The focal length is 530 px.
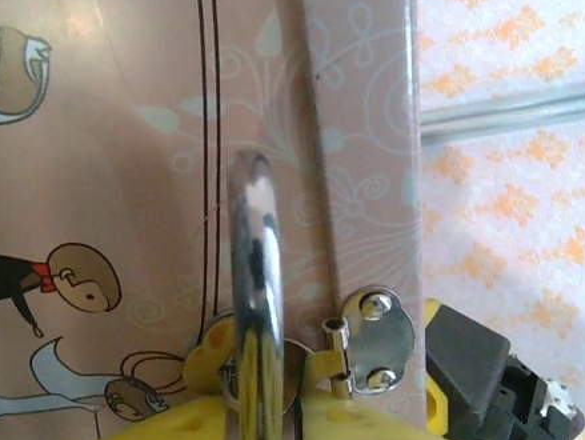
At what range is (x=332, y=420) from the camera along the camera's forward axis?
78mm

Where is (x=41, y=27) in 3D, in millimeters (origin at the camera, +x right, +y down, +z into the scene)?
(-35, -27, 72)

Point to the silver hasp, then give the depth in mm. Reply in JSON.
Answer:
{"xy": [373, 335], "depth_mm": 94}

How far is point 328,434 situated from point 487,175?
26.51 inches

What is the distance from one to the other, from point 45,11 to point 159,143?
0.024m

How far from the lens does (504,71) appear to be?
66.0cm

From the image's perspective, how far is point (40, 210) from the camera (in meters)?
0.083

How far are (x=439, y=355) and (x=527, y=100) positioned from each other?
602mm

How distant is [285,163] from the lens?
3.20 inches

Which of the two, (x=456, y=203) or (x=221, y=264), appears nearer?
(x=221, y=264)

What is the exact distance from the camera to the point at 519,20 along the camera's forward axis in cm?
59.0

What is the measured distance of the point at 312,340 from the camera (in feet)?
0.312

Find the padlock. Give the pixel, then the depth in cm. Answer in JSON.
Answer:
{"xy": [255, 288], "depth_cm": 6.7}

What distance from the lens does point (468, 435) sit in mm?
182

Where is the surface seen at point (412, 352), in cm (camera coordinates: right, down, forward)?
(2.2, 2.4, 9.7)

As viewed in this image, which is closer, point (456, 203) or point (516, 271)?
point (516, 271)

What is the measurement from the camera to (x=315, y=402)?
8.4 cm

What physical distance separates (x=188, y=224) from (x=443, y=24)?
1.868ft

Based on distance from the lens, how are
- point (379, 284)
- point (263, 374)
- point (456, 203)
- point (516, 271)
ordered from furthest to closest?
point (456, 203)
point (516, 271)
point (379, 284)
point (263, 374)
